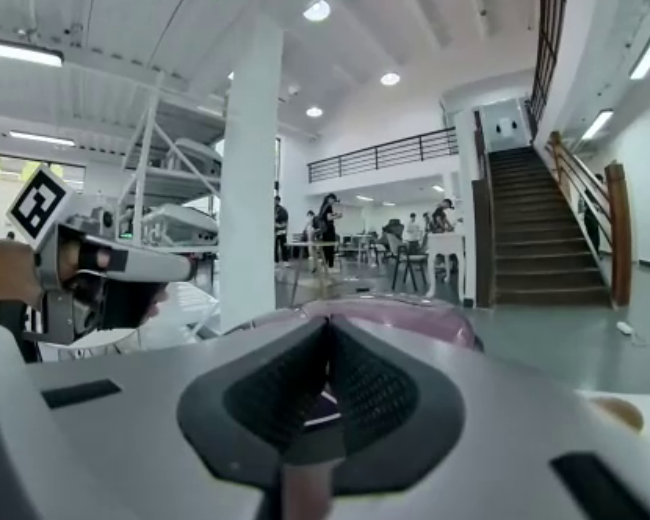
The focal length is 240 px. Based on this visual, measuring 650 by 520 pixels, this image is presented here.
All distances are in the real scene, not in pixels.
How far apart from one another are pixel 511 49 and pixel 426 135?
140.02 inches

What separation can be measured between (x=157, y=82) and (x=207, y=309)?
1394 mm

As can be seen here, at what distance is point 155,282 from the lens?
20.2 cm

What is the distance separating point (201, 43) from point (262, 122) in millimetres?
1474

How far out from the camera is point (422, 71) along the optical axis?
17.970 feet

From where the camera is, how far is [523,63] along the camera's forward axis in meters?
3.578

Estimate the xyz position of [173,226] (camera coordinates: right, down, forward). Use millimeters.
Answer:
(-861, -156, 1211)

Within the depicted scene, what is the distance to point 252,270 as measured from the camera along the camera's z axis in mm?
1331

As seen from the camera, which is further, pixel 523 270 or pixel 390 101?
pixel 390 101

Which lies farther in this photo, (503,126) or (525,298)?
(503,126)

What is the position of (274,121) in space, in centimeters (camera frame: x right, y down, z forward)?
(-32.6, -85.5, 129.5)

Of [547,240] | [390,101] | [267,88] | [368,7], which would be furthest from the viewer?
[390,101]

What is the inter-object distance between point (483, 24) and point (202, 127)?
24.613 ft

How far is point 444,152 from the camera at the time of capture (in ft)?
19.111

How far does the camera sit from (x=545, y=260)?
2154 millimetres

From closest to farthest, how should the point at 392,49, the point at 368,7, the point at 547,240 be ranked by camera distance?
1. the point at 547,240
2. the point at 368,7
3. the point at 392,49

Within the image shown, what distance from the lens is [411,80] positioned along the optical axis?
227.09 inches

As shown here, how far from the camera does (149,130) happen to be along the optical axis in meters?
0.965

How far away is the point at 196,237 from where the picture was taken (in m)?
1.350

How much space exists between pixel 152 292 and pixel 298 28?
22.789 feet

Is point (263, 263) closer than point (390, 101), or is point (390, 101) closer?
point (263, 263)

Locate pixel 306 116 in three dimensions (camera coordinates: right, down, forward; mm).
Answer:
(-722, -5123, 7475)

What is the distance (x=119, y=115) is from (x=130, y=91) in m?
0.858
